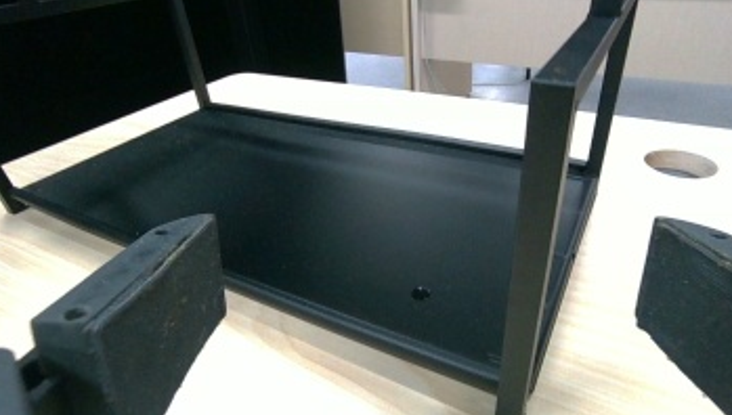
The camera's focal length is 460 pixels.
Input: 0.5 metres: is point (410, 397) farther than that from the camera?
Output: Nope
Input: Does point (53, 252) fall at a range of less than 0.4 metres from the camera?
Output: Yep
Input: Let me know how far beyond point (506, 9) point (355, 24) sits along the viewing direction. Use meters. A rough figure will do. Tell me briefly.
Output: Something like 0.30 metres.
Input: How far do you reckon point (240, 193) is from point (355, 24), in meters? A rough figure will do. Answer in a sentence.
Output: The distance is about 1.51 metres.
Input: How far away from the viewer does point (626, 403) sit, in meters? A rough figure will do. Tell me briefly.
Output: 0.18 metres from the camera.
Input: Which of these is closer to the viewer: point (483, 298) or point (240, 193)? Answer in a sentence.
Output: The closer one is point (483, 298).
